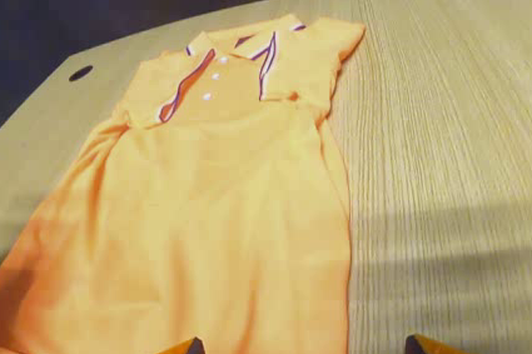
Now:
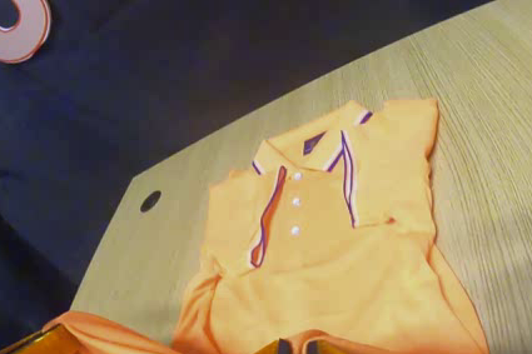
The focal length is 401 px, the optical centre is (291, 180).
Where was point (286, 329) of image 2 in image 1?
[173, 171]
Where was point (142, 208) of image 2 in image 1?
[70, 78]
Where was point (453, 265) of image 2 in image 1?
[337, 137]
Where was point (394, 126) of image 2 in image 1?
[321, 35]
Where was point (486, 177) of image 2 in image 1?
[386, 82]
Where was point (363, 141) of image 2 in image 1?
[290, 41]
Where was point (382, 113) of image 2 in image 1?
[314, 25]
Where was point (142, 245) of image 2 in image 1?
[59, 107]
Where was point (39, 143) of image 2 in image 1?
out of view
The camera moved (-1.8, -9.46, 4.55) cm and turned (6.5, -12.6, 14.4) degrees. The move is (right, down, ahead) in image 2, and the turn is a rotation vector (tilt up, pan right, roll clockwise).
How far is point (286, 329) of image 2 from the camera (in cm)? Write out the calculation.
Same point in image 1: (173, 171)
Lens distortion: too large to triangulate
Depth by eye ≈ 30.7 cm
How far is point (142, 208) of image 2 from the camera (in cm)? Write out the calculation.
Same point in image 1: (70, 78)
Lens distortion: too large to triangulate
Depth by eye ≈ 66.6 cm
